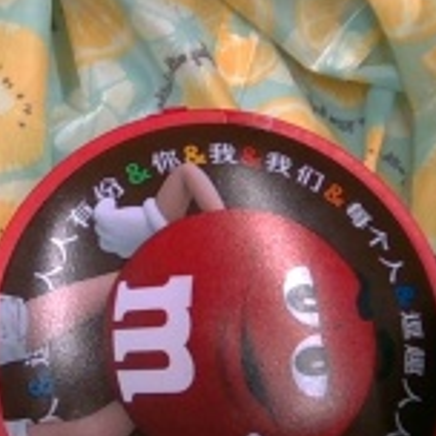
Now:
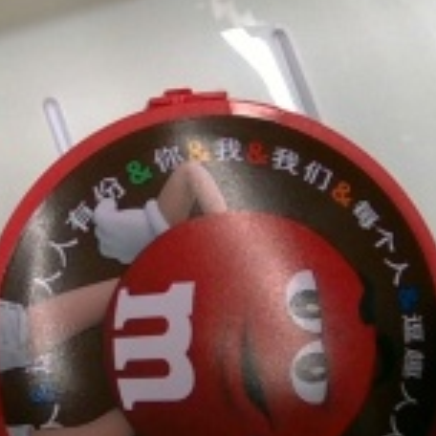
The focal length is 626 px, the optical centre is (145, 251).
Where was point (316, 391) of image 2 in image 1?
moved
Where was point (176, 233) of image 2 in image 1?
moved
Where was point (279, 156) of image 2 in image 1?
moved
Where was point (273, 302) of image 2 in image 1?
moved
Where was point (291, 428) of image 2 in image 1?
moved
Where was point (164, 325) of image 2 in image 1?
moved
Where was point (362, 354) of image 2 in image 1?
moved
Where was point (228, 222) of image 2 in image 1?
moved
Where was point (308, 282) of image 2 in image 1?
moved
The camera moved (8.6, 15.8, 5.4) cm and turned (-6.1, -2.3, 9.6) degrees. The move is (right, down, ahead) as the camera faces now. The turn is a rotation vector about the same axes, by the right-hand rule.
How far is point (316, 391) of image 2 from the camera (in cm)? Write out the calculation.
Match in image 1: it moved, so can't triangulate
Estimated depth ~ 7.8 cm
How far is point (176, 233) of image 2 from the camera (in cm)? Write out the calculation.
Match in image 1: it moved, so can't triangulate
Estimated depth ~ 7.9 cm
